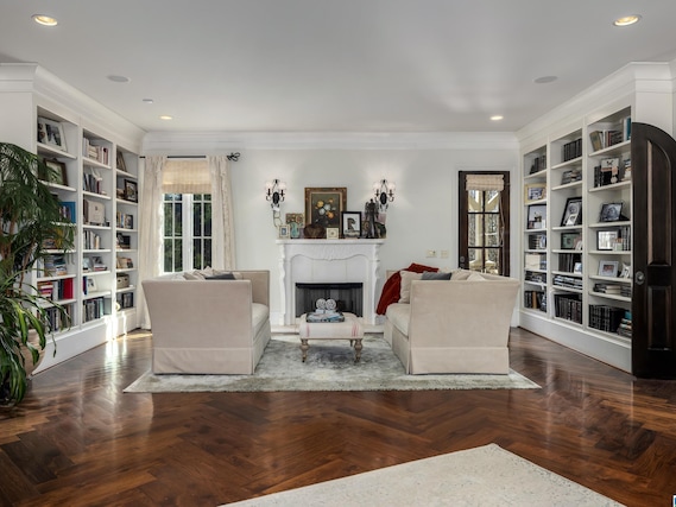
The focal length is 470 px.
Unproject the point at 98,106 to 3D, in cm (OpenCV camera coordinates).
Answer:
(-284, -174, 547)

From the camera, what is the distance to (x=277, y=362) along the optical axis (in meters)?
4.76

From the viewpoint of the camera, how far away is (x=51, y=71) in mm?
4433

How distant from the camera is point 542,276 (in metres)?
6.67

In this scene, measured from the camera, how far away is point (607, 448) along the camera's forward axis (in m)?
2.80

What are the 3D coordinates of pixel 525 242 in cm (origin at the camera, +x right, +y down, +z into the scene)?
(272, -16, 691)

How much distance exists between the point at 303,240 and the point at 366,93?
243 cm

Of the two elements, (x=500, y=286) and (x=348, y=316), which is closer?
(x=500, y=286)

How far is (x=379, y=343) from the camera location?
5730 mm

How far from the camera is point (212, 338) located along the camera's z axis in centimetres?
423

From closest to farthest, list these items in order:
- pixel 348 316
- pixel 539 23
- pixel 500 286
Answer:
pixel 539 23 < pixel 500 286 < pixel 348 316

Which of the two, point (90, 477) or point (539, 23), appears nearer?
point (90, 477)

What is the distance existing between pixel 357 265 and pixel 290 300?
1113 mm

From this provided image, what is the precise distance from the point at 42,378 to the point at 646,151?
586cm

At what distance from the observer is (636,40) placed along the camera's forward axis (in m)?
3.87

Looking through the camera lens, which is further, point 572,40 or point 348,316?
point 348,316

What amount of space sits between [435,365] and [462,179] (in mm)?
3681

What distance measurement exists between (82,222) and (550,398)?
5.13 m

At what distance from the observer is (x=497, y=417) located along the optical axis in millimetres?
3313

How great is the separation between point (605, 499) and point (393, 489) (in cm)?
97

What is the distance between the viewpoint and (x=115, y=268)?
6.15m

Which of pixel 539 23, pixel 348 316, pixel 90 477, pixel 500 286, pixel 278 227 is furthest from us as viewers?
pixel 278 227

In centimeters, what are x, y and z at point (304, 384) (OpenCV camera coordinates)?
(-29, 112, 403)
